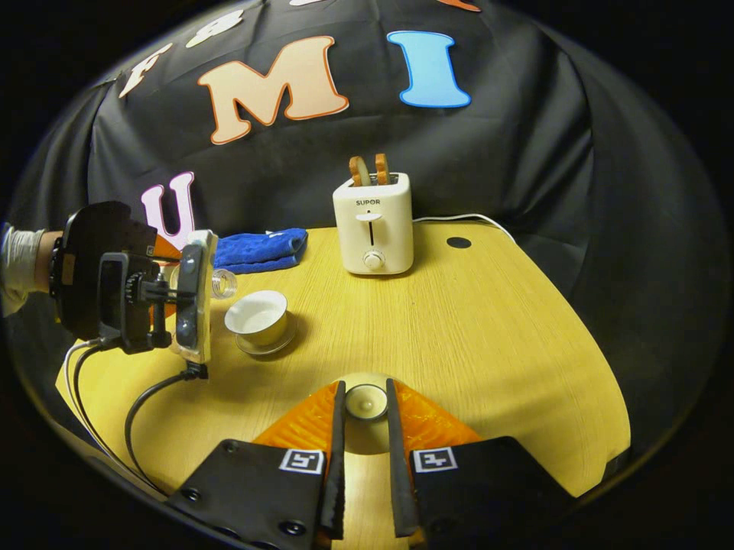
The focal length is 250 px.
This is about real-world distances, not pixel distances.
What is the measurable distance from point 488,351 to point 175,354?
475mm

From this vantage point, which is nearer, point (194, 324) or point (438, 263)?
point (194, 324)

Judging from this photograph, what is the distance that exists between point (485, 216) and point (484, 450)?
0.610m

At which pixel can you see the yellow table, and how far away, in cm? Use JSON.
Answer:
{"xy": [488, 344], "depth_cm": 26.6}

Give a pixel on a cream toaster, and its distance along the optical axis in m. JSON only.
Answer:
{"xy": [375, 230], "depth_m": 0.375}

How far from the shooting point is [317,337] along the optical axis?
318 millimetres

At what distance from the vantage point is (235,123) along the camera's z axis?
45.6cm

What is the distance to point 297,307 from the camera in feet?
1.250

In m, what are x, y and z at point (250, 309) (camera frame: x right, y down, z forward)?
(-0.166, 0.055, 0.319)

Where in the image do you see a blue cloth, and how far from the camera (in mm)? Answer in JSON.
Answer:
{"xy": [259, 250], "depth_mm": 504}

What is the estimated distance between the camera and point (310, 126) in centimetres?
49.2

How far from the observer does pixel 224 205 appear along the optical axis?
24.88 inches

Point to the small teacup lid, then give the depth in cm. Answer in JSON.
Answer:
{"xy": [365, 401], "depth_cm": 12.4}

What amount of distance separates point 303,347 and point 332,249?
30.6 cm

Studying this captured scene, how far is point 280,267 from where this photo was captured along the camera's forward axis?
498mm

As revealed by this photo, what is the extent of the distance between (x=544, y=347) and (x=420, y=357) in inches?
6.49

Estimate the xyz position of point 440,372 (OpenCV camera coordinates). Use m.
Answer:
(0.082, 0.122, 0.244)

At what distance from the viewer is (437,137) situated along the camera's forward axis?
0.473 metres

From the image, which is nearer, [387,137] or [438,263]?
[438,263]

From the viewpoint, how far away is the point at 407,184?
0.378 m

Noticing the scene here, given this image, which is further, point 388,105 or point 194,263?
point 388,105
